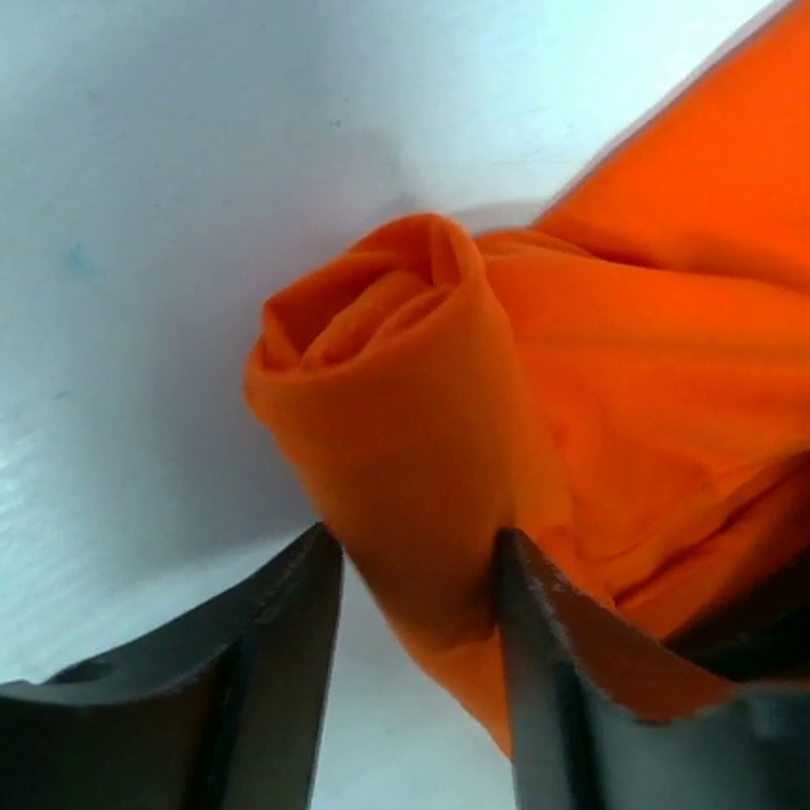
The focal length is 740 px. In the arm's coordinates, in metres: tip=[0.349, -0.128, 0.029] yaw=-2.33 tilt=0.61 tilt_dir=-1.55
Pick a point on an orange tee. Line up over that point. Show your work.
Orange tee: pixel (657, 379)
Where the gripper would land: (418, 541)
Offset right in the image ≈ 0.054 m
Offset up in the image ≈ 0.028 m
Image right, in the arm's axes = (cos(yaw), sin(yaw)) = (cos(-2.33), sin(-2.33)) = (-0.688, -0.725)
Image up, in the arm's axes = (-sin(yaw), cos(yaw)) = (0.725, -0.688)
Move = offset right · image right + offset up · image up = 0.054 · (-0.688, -0.725) + 0.028 · (0.725, -0.688) = (-0.017, -0.058) m
New position = tip + move = (0.349, -0.128) + (-0.017, -0.058) = (0.332, -0.186) m
Length of the move = √((-0.017)² + (-0.058)²) = 0.060 m
Lined up before moving (within 0.02 m)? 0.060 ≥ 0.02, so no
